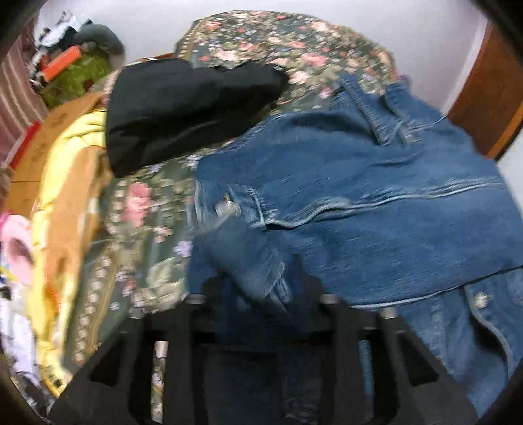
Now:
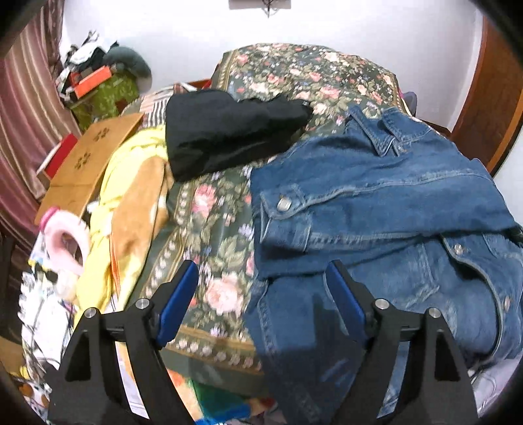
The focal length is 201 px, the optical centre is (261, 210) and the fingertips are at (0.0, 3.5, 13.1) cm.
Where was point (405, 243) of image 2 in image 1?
[419, 301]
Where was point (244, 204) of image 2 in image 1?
[185, 209]
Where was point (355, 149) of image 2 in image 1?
[346, 133]
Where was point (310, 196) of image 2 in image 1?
[274, 211]
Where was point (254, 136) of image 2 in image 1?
[203, 112]
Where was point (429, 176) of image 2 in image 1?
[453, 185]
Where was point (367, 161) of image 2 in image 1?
[363, 154]
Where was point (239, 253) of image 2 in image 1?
[174, 283]
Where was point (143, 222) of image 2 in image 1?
[72, 234]
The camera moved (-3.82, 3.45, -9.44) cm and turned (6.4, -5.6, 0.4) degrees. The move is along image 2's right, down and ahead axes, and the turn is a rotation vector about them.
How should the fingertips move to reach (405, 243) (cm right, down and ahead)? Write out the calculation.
Same point in image 1: (419, 301)
Lens distortion: too large to triangulate
Depth by eye ≈ 17.2 cm
Right of the camera ≈ 15.2 cm
Down from the camera ≈ 3.4 cm
Offset = (right, down, depth) - fingertips = (15.2, 3.4, 17.2) - (0.0, 3.5, 13.1) = (15.2, -0.1, 4.1) cm
Between the fingers? no
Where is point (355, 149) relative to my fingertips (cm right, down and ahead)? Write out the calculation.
Same point in image 1: (346, 133)
Lens distortion: too large to triangulate
Depth by eye ≈ 29.0 cm
Right of the camera ≈ 15.2 cm
Down from the camera ≈ -10.0 cm
Offset = (right, down, depth) - fingertips = (15.2, -10.0, 29.0) - (0.0, 3.5, 13.1) = (15.2, -13.5, 15.9) cm
Between the fingers? no
